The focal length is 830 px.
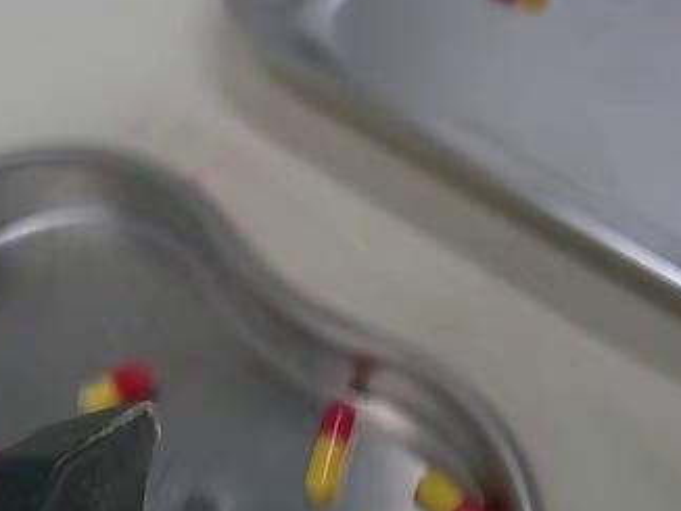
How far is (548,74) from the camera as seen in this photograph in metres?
0.25

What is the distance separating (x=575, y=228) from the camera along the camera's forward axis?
7.41 inches

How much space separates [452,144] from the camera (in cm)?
20.3

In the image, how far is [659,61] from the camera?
0.811 feet

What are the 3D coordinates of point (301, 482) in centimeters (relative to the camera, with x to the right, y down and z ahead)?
(-0.9, 5.1, 18.2)

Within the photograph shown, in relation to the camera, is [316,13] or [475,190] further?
[316,13]

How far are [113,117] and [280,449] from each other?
0.12 meters

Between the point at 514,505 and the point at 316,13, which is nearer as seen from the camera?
the point at 514,505

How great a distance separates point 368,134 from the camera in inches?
9.32

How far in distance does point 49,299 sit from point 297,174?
7.4cm

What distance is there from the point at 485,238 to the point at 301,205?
0.05m

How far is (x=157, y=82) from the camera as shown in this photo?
0.26 m

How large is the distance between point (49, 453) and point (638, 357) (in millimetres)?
154

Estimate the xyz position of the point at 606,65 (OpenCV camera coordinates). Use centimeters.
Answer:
(7.9, -5.6, 24.8)

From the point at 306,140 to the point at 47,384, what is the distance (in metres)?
0.10

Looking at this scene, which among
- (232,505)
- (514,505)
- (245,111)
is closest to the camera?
(514,505)

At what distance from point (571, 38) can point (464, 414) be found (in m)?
0.14

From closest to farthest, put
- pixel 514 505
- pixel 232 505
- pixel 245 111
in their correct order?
pixel 514 505, pixel 232 505, pixel 245 111

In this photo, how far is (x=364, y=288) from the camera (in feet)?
0.69

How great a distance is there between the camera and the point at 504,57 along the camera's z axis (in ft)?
0.83

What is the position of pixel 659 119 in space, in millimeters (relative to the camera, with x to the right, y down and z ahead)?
(90, -38, 234)

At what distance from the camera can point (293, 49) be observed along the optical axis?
8.90 inches
